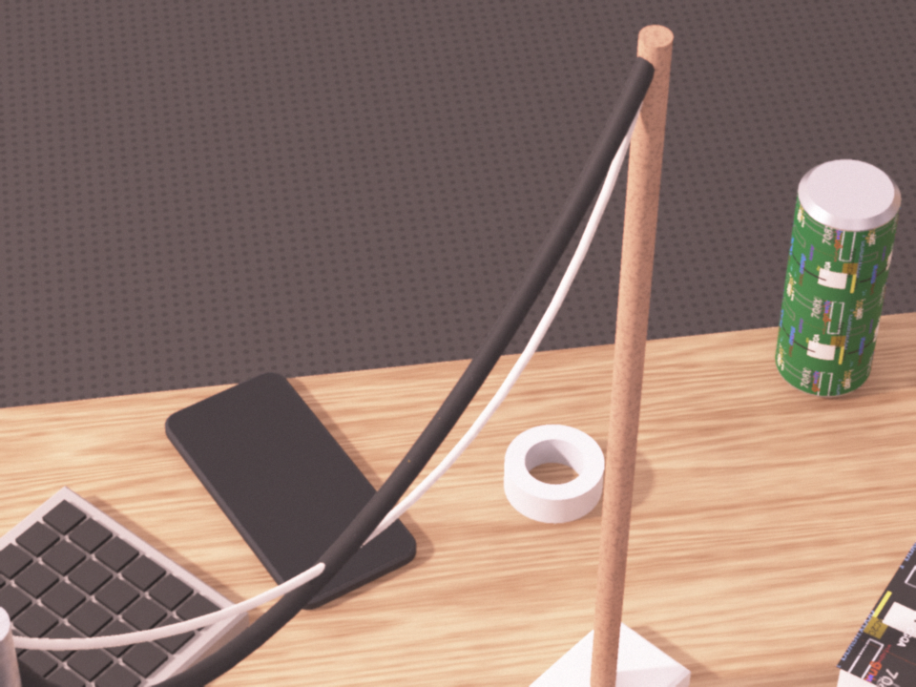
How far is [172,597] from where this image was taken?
52.34 inches

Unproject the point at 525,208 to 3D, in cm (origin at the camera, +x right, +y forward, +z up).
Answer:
(6.4, 252.8, 12.9)

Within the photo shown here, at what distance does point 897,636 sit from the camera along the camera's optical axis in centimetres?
130.3

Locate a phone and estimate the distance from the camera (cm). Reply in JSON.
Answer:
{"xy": [283, 483], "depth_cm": 139.4}

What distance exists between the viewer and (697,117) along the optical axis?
262.1cm

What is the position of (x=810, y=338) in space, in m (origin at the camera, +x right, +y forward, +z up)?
(0.188, 1.417, 0.003)

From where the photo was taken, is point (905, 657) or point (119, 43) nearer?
point (905, 657)

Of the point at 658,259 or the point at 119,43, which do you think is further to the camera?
the point at 119,43

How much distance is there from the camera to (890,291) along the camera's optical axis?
2456mm

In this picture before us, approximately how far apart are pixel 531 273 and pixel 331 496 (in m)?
0.39

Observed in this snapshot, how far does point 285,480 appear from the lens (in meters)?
1.40

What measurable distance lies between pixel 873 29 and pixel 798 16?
78 mm

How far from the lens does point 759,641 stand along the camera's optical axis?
1.33m

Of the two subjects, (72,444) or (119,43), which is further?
(119,43)

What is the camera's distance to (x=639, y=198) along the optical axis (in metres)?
1.05

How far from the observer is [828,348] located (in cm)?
141.8

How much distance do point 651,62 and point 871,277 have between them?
16.25 inches

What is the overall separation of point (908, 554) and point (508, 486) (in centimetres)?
21.0
